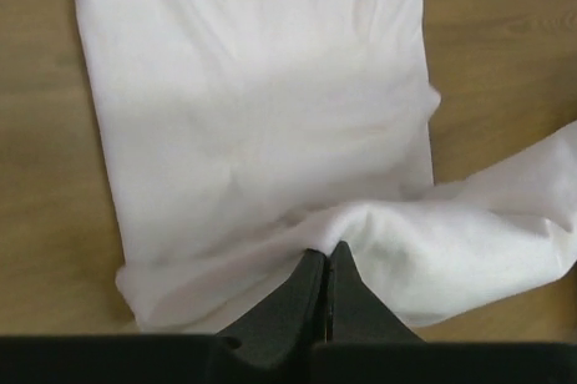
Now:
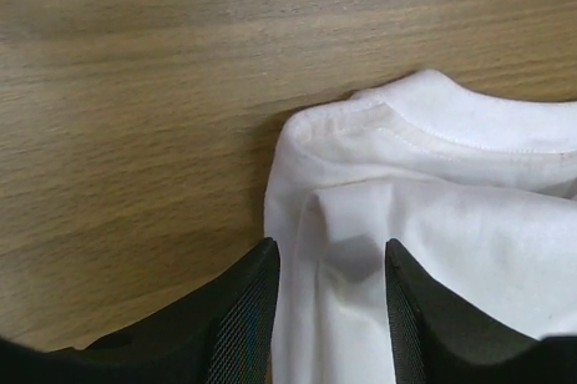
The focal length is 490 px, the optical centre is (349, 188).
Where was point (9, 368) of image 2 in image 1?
on the gripper
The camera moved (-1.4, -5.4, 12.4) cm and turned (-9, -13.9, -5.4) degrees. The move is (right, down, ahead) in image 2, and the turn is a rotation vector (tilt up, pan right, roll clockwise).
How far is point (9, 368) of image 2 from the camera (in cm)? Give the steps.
In image 1: it moves with the camera, so can't triangulate
Depth by eye ≈ 3.7 cm
